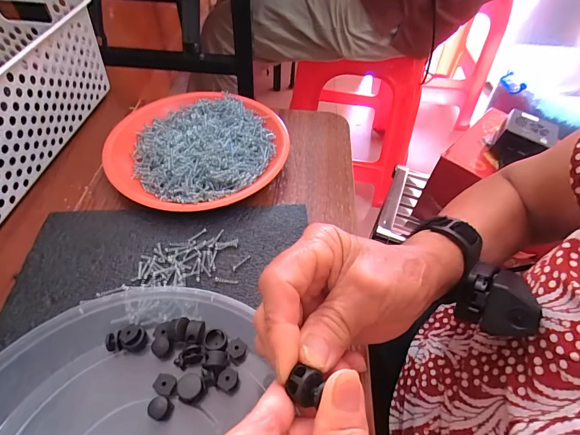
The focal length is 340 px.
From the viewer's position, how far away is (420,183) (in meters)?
0.709

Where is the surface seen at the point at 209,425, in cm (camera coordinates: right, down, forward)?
(-5.3, 13.7, 22.6)

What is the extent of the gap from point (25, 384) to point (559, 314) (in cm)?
35.2

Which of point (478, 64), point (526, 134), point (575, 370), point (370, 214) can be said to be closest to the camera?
point (575, 370)

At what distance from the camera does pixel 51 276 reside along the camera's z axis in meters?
0.287

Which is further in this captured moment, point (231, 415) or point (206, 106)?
point (206, 106)

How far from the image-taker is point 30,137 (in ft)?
1.111

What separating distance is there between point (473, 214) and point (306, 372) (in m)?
0.209

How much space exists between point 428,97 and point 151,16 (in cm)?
92.3

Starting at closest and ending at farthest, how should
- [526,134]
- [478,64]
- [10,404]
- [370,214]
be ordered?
[10,404], [526,134], [370,214], [478,64]

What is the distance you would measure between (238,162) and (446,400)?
28.6cm

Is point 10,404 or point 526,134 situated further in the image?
point 526,134

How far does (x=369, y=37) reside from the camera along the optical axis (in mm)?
645

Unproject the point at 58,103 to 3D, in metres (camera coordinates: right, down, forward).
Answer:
(-0.249, -0.123, 0.368)

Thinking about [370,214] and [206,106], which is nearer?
[206,106]

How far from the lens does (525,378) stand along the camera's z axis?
0.745 feet

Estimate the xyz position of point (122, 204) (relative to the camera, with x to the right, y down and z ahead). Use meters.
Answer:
(-0.167, -0.013, 0.341)

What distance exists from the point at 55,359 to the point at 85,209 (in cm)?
15.4

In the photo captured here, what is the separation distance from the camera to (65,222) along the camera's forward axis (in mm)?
320

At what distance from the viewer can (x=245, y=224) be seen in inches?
13.00

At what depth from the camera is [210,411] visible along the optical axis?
23.2 cm

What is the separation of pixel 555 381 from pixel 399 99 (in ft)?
2.540

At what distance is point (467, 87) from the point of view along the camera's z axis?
47.45 inches
